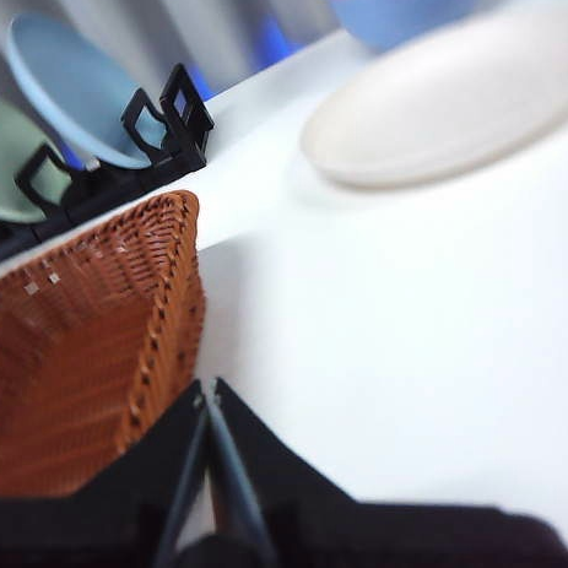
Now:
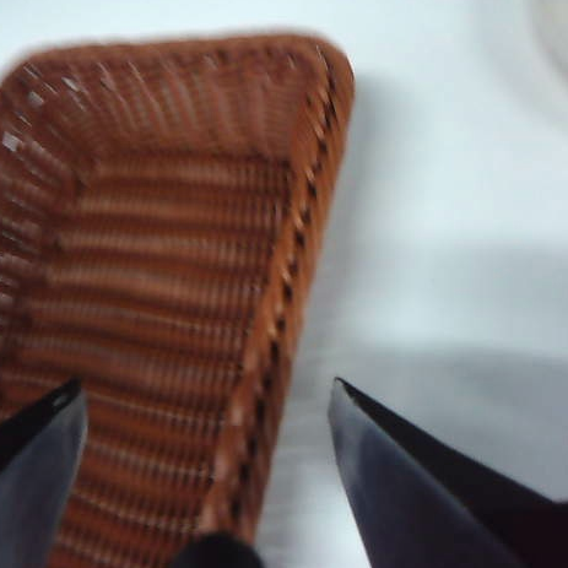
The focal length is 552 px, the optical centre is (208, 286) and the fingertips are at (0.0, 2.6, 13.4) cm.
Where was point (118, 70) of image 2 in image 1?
[58, 261]
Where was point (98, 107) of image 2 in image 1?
[48, 298]
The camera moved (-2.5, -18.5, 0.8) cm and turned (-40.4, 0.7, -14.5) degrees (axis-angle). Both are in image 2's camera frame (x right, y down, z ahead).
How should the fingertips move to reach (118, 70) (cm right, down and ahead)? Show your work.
In image 1: (58, 261)
Lens distortion: small
With the camera's turn undone = (58, 261) rotated by (40.4, -0.7, 14.5) degrees = (69, -289)
Shift in y = -289 - 70 = -359 px
Pixels from centre = -289 - 286 = -575 px
Depth = (focal length * move down - pixels from centre * move ahead) / shift = (552 * (-18.5) - (-575) * 0.8) / (-359) = (-10212 - (-460)) / (-359) = -9752 / (-359) = 27.2 cm
Right of the camera = (x - centre x) * depth / focal length = (118 - 208) * 27.2 / 552 = -4.4 cm
Down from the camera = (y - centre y) * depth / focal length = (70 - 286) * 27.2 / 552 = -10.6 cm
Offset = (right, down, depth) - fingertips = (-4.4, -10.6, 27.2) - (0.0, 2.6, 13.4) = (-4.4, -13.2, 13.8) cm
Between the fingers? no
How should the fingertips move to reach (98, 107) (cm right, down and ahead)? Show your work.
In image 1: (48, 298)
Lens distortion: small
With the camera's turn undone = (48, 298) rotated by (40.4, -0.7, 14.5) degrees = (52, -224)
Shift in y = -224 - 107 = -331 px
Pixels from centre = -224 - 286 = -510 px
Depth = (focal length * move down - pixels from centre * move ahead) / shift = (552 * (-18.5) - (-510) * 0.8) / (-331) = (-10212 - (-408)) / (-331) = -9804 / (-331) = 29.6 cm
Right of the camera = (x - centre x) * depth / focal length = (98 - 208) * 29.6 / 552 = -5.9 cm
Down from the camera = (y - centre y) * depth / focal length = (107 - 286) * 29.6 / 552 = -9.6 cm
Offset = (right, down, depth) - fingertips = (-5.9, -9.6, 29.6) - (0.0, 2.6, 13.4) = (-5.9, -12.2, 16.2) cm
Between the fingers? no
